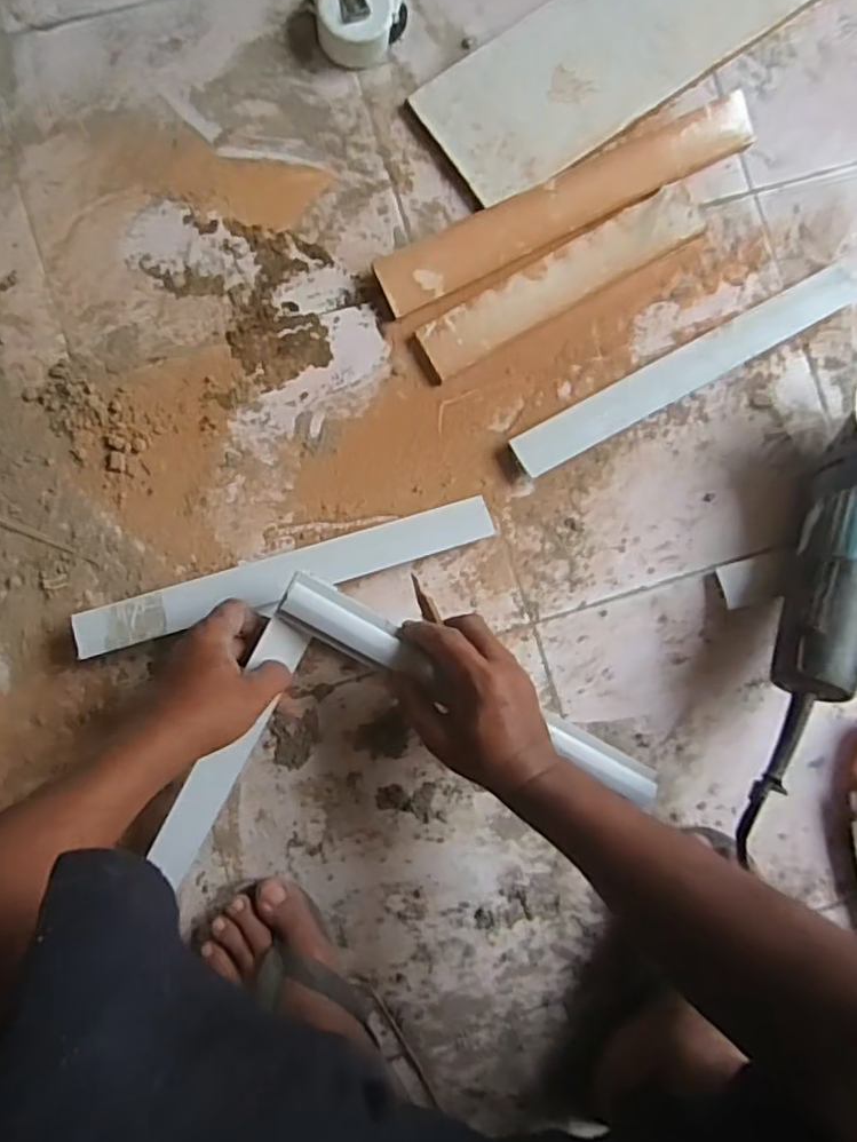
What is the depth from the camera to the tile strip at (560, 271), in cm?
59.5
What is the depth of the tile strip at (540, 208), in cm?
59.2
